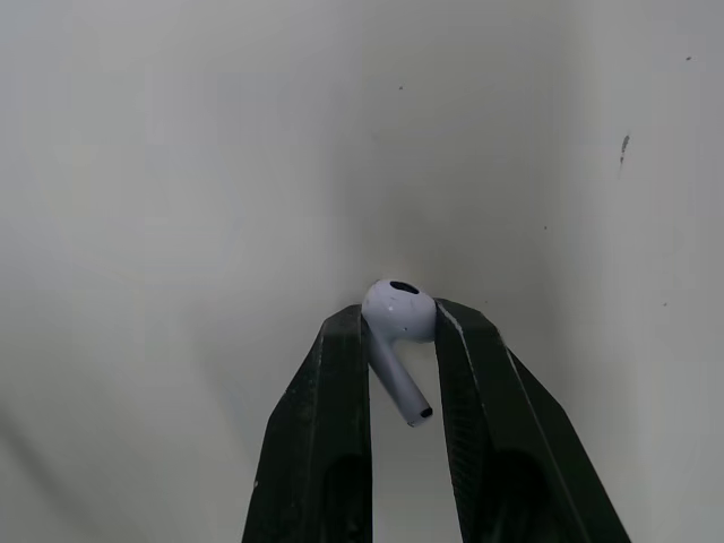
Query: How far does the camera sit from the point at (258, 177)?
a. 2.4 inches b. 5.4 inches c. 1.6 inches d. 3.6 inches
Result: d. 3.6 inches
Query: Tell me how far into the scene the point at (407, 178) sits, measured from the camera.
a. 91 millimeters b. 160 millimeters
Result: a. 91 millimeters
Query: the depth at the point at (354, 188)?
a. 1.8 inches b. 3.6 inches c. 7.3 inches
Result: b. 3.6 inches
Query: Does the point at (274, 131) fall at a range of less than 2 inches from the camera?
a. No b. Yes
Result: a. No
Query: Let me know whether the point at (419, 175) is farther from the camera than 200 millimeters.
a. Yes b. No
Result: b. No
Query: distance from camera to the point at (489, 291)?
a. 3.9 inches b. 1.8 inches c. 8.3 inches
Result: a. 3.9 inches
